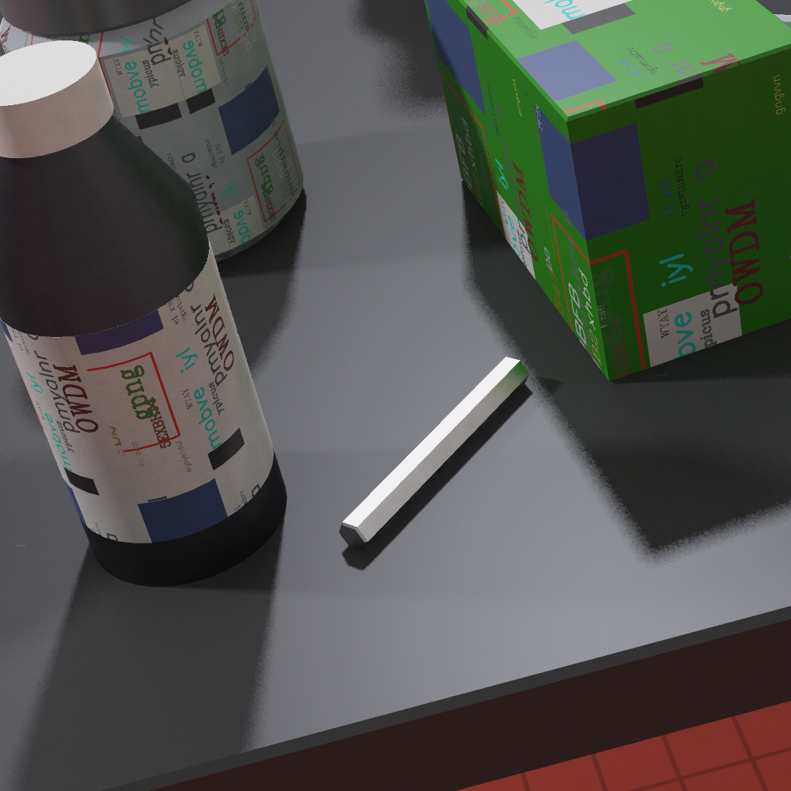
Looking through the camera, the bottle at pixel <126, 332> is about 40.8 centimeters away.
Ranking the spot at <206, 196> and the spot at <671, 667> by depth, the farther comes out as the spot at <206, 196>.
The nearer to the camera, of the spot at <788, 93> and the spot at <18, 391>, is the spot at <788, 93>.
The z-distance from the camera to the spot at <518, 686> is 40.3 centimeters.
